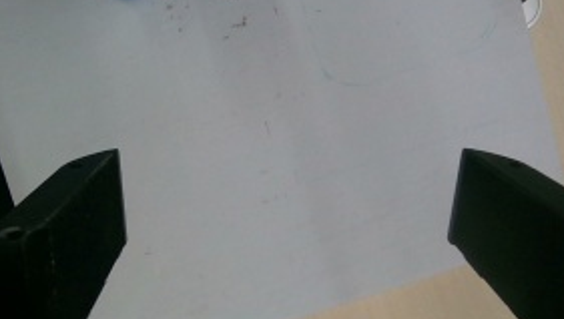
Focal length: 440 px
The spot at pixel <520, 67> sits 0.432m from the camera.
The spot at pixel <47, 229> and the spot at pixel <376, 219> are 0.382m apart.
The distance between the lens and the spot at pixel <424, 165> is 0.426m.
The spot at pixel <376, 219> appears at a camera distance of 0.423m.
